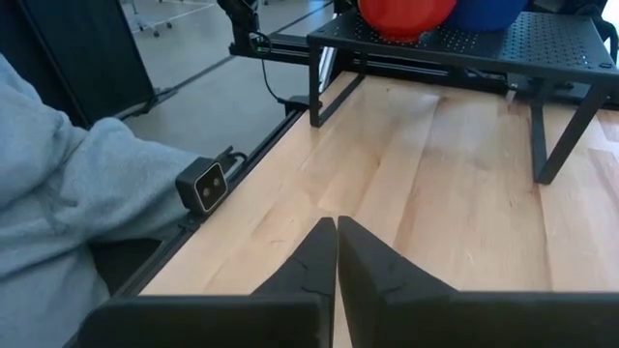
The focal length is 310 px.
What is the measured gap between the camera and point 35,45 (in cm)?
171.1

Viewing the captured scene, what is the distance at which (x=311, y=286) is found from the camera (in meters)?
0.06

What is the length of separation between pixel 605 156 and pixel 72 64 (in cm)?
242.4

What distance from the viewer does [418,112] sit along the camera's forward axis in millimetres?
515

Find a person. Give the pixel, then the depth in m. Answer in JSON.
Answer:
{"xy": [67, 202], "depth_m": 0.512}

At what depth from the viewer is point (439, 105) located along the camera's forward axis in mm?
529

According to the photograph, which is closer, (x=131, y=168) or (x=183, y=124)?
(x=131, y=168)

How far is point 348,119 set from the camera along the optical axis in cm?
50.4

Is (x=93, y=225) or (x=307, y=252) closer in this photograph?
(x=307, y=252)

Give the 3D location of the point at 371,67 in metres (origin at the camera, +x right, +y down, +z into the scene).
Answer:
(0.130, -0.216, 0.624)

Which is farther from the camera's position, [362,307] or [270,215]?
[270,215]

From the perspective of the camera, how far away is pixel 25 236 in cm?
46.6

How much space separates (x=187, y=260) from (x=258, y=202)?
0.10 m

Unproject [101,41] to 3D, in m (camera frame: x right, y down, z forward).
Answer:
(-1.304, -0.863, 1.992)

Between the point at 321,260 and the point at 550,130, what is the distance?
0.53 m

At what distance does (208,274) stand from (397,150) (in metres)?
0.29

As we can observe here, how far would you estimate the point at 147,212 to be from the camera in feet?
1.98

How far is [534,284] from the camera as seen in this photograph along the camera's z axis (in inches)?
10.90
